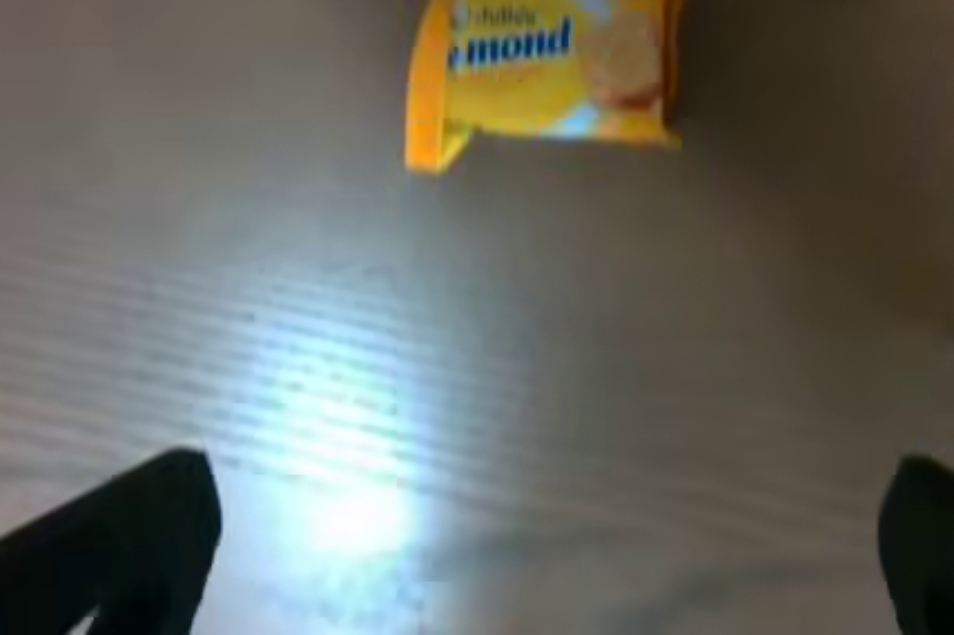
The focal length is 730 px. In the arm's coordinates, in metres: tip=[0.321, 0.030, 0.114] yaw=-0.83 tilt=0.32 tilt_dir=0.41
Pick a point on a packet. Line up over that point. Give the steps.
Packet: at (547, 41)
Spot straight below the gripper: (496, 284)
Gap right in the image ≈ 0.013 m
Gap up in the image ≈ 0.069 m
Image right, in the arm's axes = (cos(yaw), sin(yaw)) = (cos(-0.83), sin(-0.83)) = (0.675, -0.738)
Image up, in the arm's axes = (-sin(yaw), cos(yaw)) = (0.738, 0.675)
Move = gap right × image right + gap up × image up = 0.013 × (0.675, -0.738) + 0.069 × (0.738, 0.675) = (0.060, 0.037) m
Goal = tip + move = (0.321, 0.030) + (0.060, 0.037) = (0.381, 0.067) m
Length of the move = √(0.060² + 0.037²) = 0.070 m
Lined up already (within 0.02 m)? 0.070 ≥ 0.02, so no
